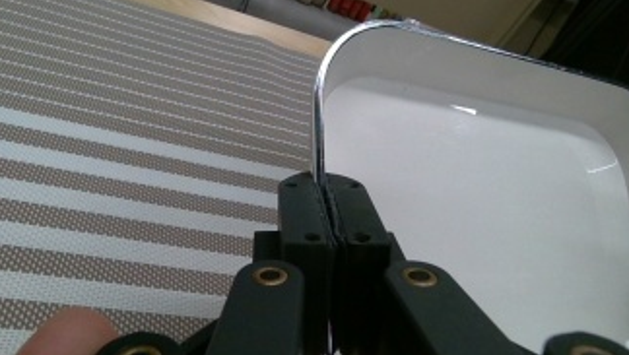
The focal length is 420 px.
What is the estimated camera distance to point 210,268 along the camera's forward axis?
0.20 metres

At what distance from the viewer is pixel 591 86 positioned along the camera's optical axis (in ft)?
0.62

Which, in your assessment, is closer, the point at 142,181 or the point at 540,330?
the point at 540,330

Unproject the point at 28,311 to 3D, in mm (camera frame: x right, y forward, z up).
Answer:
(-109, 150, -51)

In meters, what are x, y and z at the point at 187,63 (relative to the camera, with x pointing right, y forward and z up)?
(-0.091, 0.296, 0.082)

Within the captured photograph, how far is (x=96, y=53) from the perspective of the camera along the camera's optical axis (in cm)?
26.3

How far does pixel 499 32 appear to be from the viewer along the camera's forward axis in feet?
5.55

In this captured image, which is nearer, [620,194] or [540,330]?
[540,330]

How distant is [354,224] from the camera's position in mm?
85

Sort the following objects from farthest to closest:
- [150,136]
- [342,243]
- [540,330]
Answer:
1. [150,136]
2. [540,330]
3. [342,243]

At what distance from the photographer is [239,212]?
8.89 inches

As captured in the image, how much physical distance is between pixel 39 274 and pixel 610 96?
0.25 metres

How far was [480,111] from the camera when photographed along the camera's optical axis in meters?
0.19

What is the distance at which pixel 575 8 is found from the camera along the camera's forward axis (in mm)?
1301

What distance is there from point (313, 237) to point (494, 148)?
0.13 metres

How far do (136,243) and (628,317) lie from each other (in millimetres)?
200

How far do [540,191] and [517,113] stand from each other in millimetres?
37

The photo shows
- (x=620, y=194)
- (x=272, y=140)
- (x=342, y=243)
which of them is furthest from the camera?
(x=272, y=140)

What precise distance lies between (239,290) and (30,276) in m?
0.14

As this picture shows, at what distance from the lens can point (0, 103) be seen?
206 millimetres

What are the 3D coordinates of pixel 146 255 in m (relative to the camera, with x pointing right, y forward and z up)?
(-0.077, 0.186, -0.035)

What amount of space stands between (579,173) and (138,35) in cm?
28.0

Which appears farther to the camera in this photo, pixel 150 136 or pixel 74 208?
pixel 150 136
